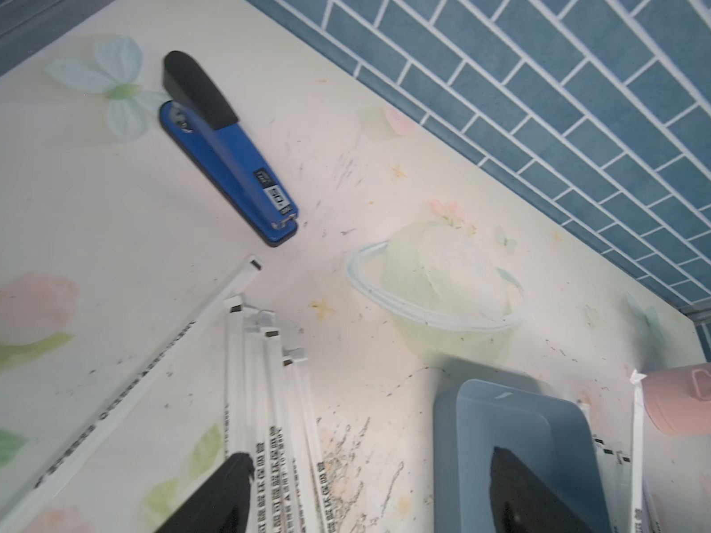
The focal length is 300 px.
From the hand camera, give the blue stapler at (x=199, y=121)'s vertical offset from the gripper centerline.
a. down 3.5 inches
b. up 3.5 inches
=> b. up 3.5 inches
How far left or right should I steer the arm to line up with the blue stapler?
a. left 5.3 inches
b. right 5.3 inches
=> a. left 5.3 inches
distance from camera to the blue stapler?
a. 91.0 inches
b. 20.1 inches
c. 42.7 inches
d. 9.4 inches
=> d. 9.4 inches
